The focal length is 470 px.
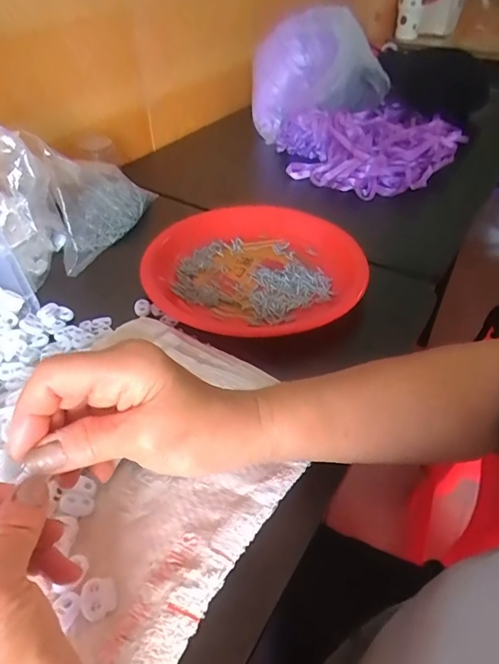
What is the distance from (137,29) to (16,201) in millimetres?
515

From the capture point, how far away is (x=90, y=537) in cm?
29.5

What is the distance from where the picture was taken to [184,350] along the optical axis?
0.414m

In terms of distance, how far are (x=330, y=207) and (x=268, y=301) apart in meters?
0.351

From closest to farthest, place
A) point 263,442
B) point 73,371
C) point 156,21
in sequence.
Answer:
point 73,371 < point 263,442 < point 156,21

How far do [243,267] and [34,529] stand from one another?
0.358 meters

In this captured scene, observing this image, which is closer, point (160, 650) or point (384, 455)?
point (160, 650)

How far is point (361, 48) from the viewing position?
0.690 m

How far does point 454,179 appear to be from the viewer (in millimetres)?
738

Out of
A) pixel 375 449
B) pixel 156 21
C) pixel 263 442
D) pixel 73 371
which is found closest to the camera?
pixel 73 371

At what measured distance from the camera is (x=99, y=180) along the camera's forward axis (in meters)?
0.531

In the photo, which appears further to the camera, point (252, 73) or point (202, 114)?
point (202, 114)

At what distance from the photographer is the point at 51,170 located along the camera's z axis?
48.5cm

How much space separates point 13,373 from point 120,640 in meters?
0.231

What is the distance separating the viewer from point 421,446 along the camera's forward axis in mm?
316

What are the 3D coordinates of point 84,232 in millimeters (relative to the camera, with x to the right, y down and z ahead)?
(-195, -118, 551)

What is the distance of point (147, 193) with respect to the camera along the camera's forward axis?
2.010 ft

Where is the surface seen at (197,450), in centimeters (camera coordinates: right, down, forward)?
(-2.7, 6.2, 24.2)

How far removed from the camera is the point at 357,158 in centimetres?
67.6

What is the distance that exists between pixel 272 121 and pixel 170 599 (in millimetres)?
731

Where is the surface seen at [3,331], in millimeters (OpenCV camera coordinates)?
(-221, 0, 418)

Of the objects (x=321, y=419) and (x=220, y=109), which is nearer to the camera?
(x=321, y=419)
